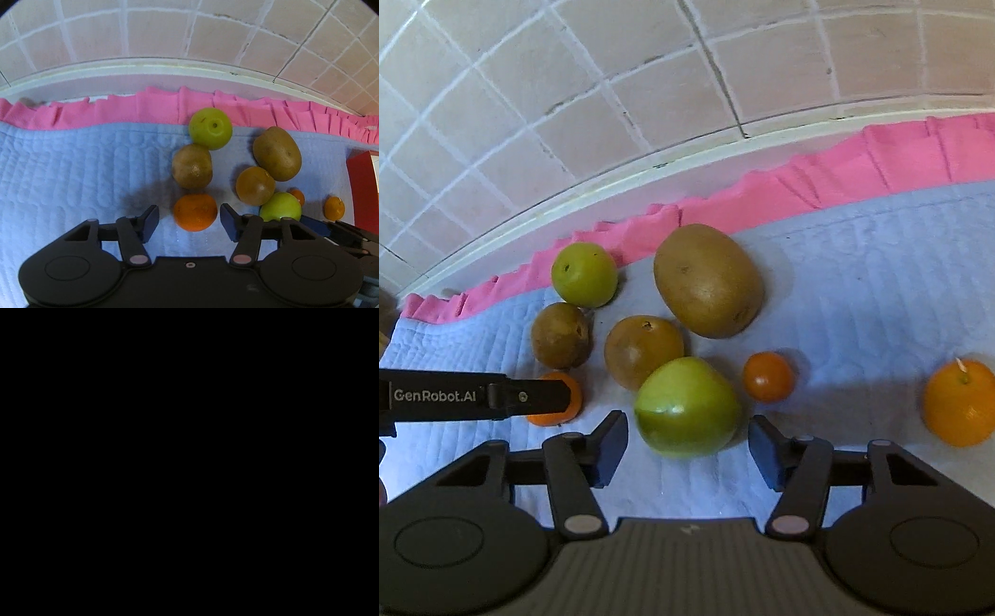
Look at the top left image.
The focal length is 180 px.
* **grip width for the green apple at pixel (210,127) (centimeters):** 4.4
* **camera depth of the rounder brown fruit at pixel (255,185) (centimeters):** 16.7
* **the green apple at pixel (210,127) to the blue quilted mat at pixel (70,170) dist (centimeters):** 14.2
